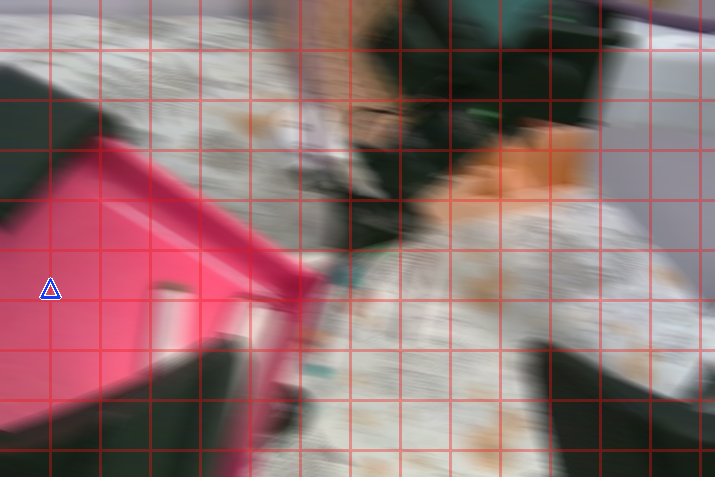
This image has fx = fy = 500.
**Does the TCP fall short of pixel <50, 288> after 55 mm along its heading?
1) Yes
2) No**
1

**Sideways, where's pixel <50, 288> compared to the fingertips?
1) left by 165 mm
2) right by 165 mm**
1

